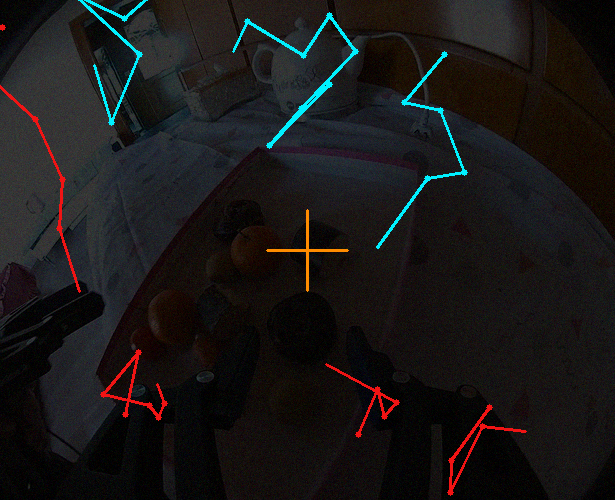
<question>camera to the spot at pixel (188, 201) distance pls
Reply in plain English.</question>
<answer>The spot at pixel (188, 201) sits about 27.4cm away.</answer>
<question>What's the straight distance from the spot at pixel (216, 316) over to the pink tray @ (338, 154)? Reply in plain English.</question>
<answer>~19.4cm</answer>
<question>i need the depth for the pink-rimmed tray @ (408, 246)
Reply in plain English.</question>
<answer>14.5cm.</answer>
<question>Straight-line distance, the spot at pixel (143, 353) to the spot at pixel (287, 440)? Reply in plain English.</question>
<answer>approx 12.1cm</answer>
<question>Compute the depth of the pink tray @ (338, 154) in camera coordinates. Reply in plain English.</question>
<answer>22.4cm, roughly.</answer>
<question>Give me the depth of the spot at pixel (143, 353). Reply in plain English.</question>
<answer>It's about 14.2cm away.</answer>
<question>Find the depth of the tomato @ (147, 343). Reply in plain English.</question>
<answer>That's 14.3cm.</answer>
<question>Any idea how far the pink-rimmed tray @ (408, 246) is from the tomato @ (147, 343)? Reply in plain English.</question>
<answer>Roughly 19.9cm in a straight line.</answer>
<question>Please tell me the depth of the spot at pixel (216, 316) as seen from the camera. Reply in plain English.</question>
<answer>It's 13.6cm away.</answer>
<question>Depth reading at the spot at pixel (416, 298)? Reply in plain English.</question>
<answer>Around 15.8cm.</answer>
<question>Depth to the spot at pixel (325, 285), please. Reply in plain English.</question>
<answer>Roughly 17.2cm from the viewpoint.</answer>
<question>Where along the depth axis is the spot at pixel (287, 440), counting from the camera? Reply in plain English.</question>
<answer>Depth: 11.8cm.</answer>
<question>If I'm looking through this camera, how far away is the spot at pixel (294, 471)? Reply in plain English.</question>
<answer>Estimated at 10.5cm.</answer>
